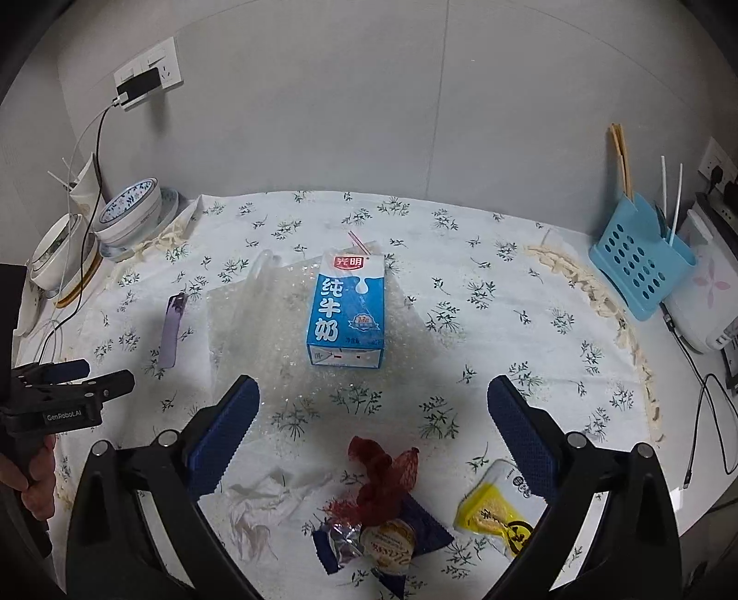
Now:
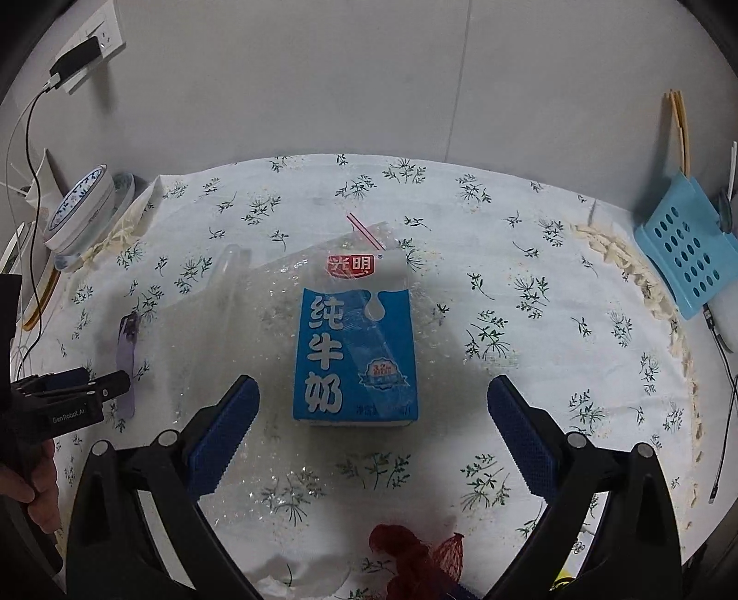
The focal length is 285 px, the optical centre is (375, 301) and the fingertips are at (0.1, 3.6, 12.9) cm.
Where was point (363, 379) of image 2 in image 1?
[351, 323]
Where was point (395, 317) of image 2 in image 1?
[374, 292]
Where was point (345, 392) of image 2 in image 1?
[340, 330]
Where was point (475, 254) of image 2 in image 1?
[439, 264]
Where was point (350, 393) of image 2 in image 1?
[342, 331]
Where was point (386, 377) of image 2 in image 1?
[365, 323]
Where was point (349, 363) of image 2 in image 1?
[344, 315]
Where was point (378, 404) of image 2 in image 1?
[359, 337]
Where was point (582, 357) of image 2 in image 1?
[522, 338]
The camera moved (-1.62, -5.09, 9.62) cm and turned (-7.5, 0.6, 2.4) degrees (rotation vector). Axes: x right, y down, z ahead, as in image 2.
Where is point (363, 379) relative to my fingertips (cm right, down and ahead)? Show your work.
In image 1: (351, 323)
Lens distortion: small
With the camera's turn undone = (351, 323) rotated by (7.5, -0.6, -2.4) degrees = (348, 287)
Shift in y = 287 - 379 = -92 px
Pixels from centre = 287 - 301 = -14 px
Depth = (focal length × move down - pixels from centre × move ahead) / shift = (285 × (-5.09) - (-14) × 9.62) / (-92) = (-1450.65 - (-134.68)) / (-92) = -1315.97 / (-92) = 14.3 cm
Right of the camera = (x - centre x) × depth / focal length = (363 - 375) × 14.3 / 285 = -0.6 cm
Down from the camera = (y - centre y) × depth / focal length = (379 - 301) × 14.3 / 285 = 3.9 cm
From the fingertips = (right, down, depth) - fingertips = (-0.6, 3.9, 14.3) - (0.1, 3.6, 12.9) = (-0.7, 0.3, 1.4) cm
Would the fingertips close on that exact spot? maybe
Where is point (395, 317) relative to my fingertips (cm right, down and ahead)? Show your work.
In image 1: (374, 292)
Lens distortion: small
With the camera's turn undone = (374, 292) rotated by (7.5, -0.6, -2.4) degrees = (370, 254)
Shift in y = 254 - 317 = -63 px
Pixels from centre = 254 - 301 = -47 px
Depth = (focal length × move down - pixels from centre × move ahead) / shift = (285 × (-5.09) - (-47) × 9.62) / (-63) = (-1450.65 - (-452.14)) / (-63) = -998.51 / (-63) = 15.8 cm
Right of the camera = (x - centre x) × depth / focal length = (395 - 375) × 15.8 / 285 = 1.1 cm
Down from the camera = (y - centre y) × depth / focal length = (317 - 301) × 15.8 / 285 = 0.9 cm
From the fingertips = (right, down, depth) - fingertips = (1.1, 0.9, 15.8) - (0.1, 3.6, 12.9) = (1.0, -2.7, 2.9) cm
Would the fingertips close on that exact spot? no
